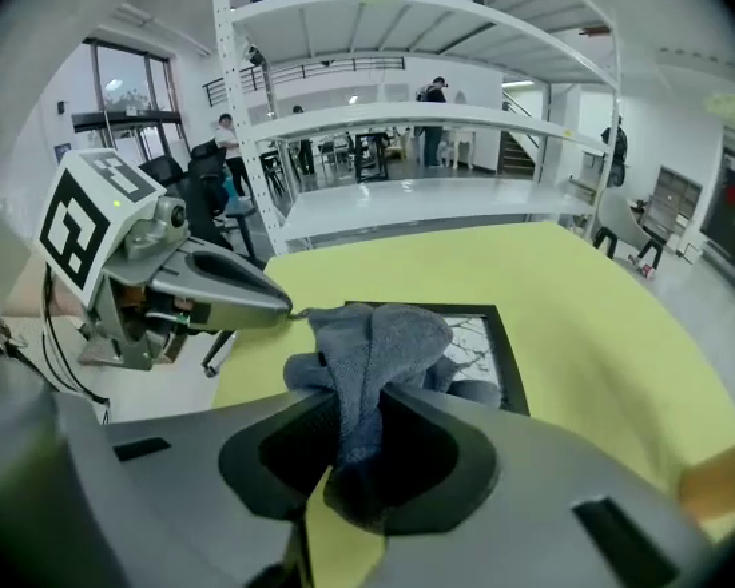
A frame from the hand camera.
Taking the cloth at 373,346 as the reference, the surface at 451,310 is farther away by 3.5in.
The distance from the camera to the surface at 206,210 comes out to 36.2in.
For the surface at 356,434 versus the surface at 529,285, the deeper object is the surface at 529,285.
